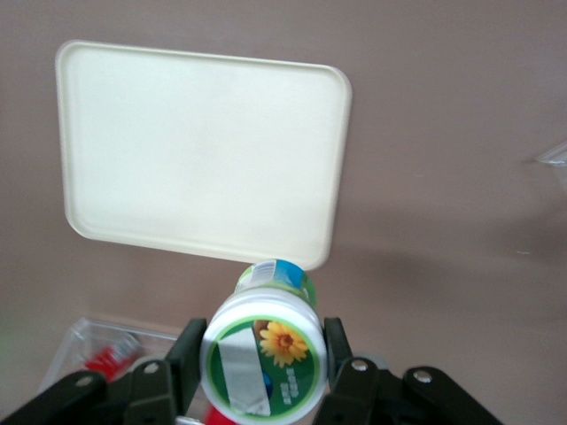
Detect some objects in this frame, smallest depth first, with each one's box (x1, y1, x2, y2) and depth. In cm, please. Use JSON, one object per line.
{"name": "white rectangular tray", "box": [57, 41, 351, 269], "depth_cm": 46.0}
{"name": "red bottle", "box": [84, 334, 140, 382], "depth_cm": 52.2}
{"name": "clear plastic container", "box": [39, 318, 209, 425], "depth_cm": 56.6}

